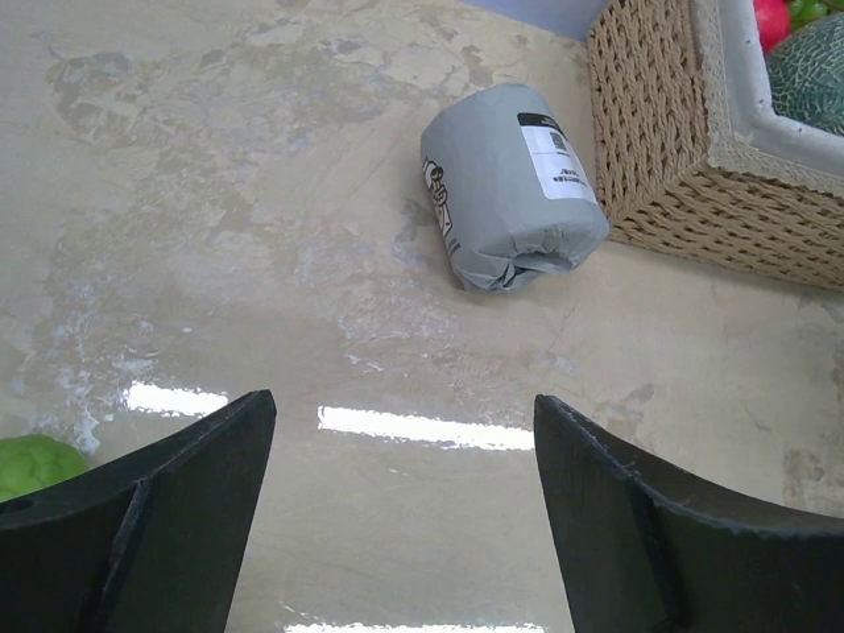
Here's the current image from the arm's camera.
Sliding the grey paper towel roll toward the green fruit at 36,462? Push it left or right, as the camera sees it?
left
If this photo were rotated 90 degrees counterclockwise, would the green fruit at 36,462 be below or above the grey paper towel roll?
below
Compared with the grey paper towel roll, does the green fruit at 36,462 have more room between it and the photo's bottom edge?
no
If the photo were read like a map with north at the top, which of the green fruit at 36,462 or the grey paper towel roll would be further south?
the green fruit
